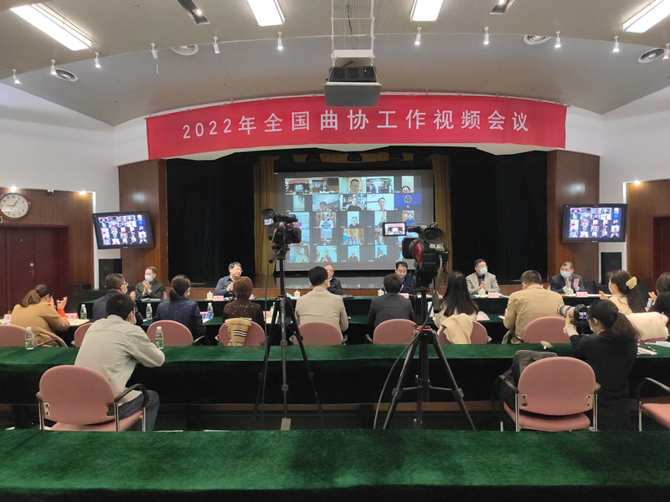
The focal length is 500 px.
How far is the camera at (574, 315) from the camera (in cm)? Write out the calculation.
Endpoints: (557, 311), (588, 311)
Real span ≈ 20.0 cm
Span in the image = 588 − 557 = 31 px
Distance = focal length × real span / span in the image = 500 × 20.0 / 31 = 322.6 cm
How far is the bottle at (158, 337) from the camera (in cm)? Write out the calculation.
Endpoints: (159, 326), (159, 348)
Real span ≈ 18.7 cm
Span in the image = 348 − 326 = 22 px
Distance = focal length × real span / span in the image = 500 × 18.7 / 22 = 425.0 cm
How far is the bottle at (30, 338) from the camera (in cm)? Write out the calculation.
Endpoints: (28, 326), (30, 350)
Real span ≈ 17.7 cm
Span in the image = √((30 − 28)² + (350 − 326)²) = 24 px
Distance = focal length × real span / span in the image = 500 × 17.7 / 24 = 368.8 cm
